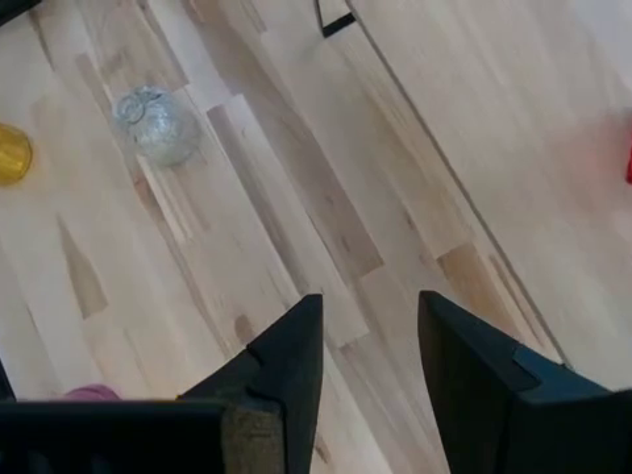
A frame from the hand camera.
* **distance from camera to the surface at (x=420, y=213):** 0.414 meters
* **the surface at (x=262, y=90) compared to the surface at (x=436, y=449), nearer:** the surface at (x=436, y=449)
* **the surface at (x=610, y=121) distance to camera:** 0.258 meters
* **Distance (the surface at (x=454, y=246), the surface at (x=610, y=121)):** 0.176 meters
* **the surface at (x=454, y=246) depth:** 0.405 meters
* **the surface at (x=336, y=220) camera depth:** 0.424 meters
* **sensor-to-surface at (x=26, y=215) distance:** 0.474 meters
